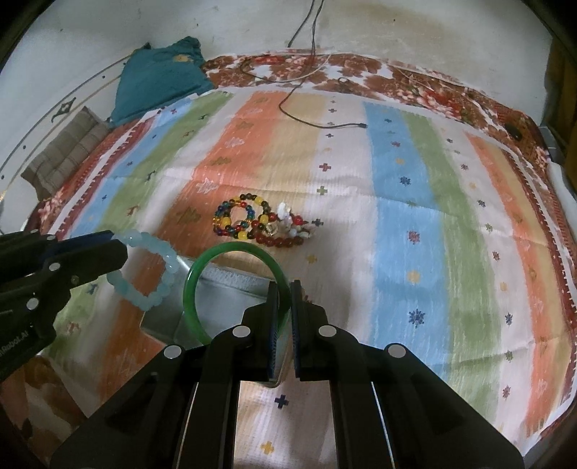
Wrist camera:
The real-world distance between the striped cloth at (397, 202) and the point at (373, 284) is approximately 0.141 meters.
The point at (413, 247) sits 0.270 meters from the camera.
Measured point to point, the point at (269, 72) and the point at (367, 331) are 0.822 meters apart.
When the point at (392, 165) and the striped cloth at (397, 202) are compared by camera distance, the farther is the point at (392, 165).
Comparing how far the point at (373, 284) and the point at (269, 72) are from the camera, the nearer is the point at (373, 284).
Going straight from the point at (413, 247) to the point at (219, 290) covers 0.258 meters.
